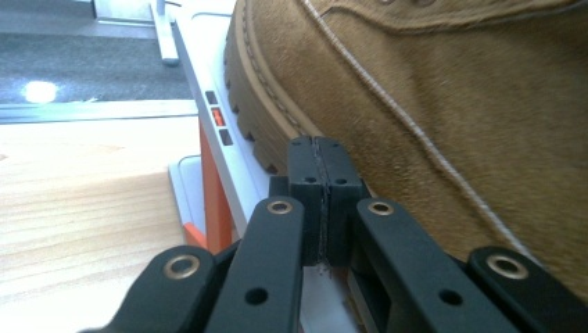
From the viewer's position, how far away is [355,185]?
0.09 metres

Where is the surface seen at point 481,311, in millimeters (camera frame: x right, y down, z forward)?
(30, 23, 48)

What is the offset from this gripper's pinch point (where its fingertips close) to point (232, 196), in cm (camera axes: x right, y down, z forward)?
(-3.6, 1.1, 1.8)

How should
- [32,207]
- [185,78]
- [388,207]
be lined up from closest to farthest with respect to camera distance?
[388,207], [32,207], [185,78]

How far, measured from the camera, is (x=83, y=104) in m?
1.03

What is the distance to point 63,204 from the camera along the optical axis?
0.851ft

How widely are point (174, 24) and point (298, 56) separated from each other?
0.327 ft

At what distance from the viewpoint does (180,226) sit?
0.28 meters

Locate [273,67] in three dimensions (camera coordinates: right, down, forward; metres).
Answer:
(-0.009, -0.047, 0.142)

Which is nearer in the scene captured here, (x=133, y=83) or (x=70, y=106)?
(x=70, y=106)

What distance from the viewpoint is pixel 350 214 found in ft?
0.28

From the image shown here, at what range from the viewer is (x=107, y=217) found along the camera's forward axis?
26.6cm

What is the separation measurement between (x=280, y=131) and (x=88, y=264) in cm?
21.9

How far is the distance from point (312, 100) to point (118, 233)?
0.22 meters

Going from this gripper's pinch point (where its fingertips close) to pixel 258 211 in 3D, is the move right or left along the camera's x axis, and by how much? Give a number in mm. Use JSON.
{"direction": "left", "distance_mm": 19}

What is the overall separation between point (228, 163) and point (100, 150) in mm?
236

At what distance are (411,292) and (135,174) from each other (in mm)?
303

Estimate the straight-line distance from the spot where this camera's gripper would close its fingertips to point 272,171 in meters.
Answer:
0.03

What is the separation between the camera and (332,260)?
0.287 feet

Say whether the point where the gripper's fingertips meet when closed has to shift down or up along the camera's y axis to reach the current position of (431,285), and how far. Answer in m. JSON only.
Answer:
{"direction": "down", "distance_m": 0.019}

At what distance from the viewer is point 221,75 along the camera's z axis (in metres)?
0.17

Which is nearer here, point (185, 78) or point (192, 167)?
point (192, 167)

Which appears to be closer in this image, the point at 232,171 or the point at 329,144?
the point at 329,144

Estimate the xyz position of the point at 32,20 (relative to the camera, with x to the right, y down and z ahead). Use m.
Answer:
(-1.021, -0.572, 1.170)

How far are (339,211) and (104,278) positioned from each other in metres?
0.24

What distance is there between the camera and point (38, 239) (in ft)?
0.78

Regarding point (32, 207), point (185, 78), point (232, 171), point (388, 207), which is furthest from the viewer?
point (185, 78)
